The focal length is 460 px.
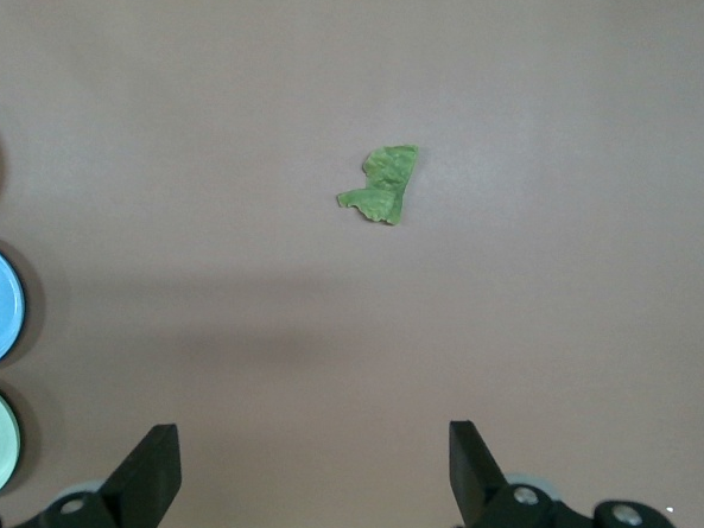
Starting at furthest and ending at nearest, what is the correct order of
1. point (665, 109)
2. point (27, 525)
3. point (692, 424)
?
point (692, 424), point (665, 109), point (27, 525)

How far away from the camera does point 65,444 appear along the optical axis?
0.667m

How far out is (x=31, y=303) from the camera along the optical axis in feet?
2.109

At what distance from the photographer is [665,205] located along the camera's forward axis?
2.002 feet

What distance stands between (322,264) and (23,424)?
1.654ft

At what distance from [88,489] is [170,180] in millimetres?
476

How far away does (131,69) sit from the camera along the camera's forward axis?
0.603 meters

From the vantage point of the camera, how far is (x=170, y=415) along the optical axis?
0.658 metres

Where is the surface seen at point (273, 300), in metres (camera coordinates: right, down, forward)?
(-0.109, 0.051, 0.636)

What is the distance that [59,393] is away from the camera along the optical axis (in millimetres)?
658

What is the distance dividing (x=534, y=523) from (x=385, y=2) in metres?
0.628

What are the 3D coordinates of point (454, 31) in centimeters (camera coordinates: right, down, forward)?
(13.2, -30.1, 59.0)

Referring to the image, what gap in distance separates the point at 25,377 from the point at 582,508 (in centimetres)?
82.8

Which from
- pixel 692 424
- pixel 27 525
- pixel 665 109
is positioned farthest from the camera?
pixel 692 424

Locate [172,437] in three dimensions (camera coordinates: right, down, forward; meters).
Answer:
(-0.058, 0.056, 0.147)

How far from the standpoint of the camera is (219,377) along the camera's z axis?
0.650 m

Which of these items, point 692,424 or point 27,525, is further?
point 692,424

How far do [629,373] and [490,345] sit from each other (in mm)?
197

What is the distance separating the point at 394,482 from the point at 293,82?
57.5 centimetres

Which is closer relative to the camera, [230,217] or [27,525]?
[27,525]

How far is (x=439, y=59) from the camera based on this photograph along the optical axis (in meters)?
0.594

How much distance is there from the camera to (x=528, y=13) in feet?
1.921
